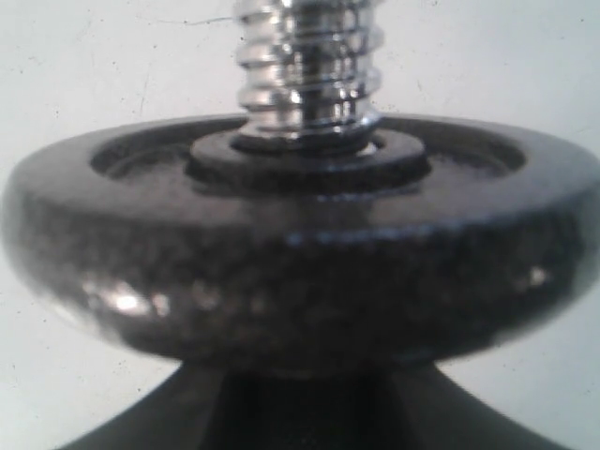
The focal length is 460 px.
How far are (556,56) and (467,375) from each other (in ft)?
0.388

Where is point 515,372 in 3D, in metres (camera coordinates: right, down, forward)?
(0.077, 0.060, 0.166)

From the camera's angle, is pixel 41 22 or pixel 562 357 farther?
pixel 41 22

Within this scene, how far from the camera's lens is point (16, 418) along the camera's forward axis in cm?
18.8

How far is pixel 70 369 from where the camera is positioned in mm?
185

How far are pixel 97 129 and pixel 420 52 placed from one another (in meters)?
0.129

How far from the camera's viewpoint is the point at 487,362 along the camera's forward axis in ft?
0.547

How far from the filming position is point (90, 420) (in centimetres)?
18.4

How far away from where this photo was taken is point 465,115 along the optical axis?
6.66 inches

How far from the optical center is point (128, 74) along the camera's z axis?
0.185m

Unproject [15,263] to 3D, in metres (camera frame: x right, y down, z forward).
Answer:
(-0.111, 0.023, 0.183)

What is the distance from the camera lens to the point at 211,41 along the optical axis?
18.1 centimetres

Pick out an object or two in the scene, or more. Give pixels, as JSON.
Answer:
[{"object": "fitted disc", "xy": [300, 272]}]

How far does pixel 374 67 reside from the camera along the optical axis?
0.169 meters

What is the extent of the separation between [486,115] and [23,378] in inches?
8.14

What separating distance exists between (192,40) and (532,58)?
4.99 inches

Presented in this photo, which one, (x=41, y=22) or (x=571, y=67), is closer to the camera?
(x=571, y=67)
